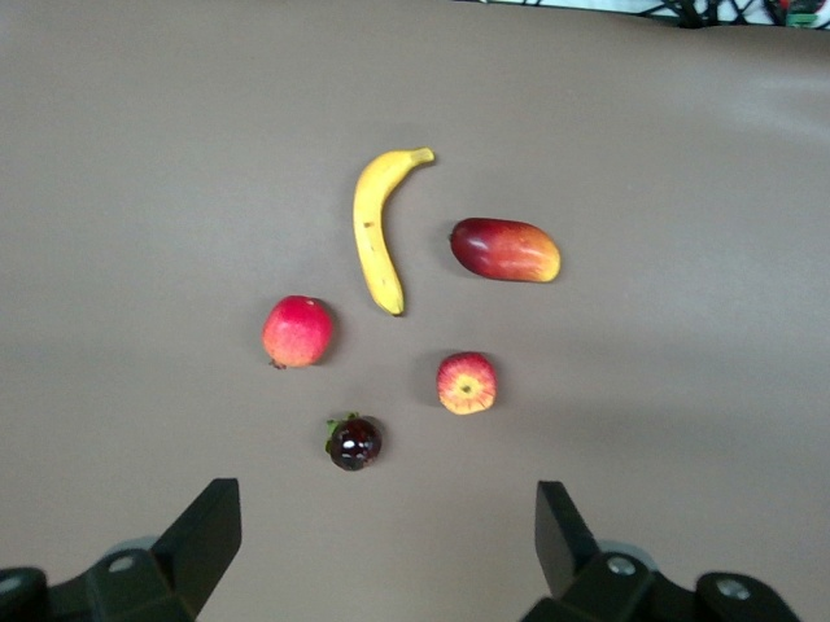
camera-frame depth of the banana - 21.9 inches
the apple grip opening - 2.6 inches
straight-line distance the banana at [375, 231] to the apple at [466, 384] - 7.6 inches
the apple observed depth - 20.9 inches
